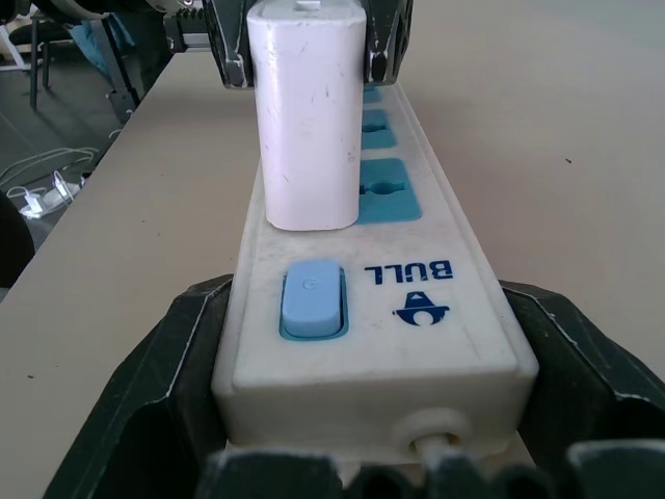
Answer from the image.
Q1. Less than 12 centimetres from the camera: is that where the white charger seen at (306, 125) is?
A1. yes

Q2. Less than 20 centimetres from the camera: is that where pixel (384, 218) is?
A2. yes

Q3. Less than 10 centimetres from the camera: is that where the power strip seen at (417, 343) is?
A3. yes

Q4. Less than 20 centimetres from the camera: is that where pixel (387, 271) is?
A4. yes

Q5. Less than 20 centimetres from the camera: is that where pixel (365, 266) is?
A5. yes

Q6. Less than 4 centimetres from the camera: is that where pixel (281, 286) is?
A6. no

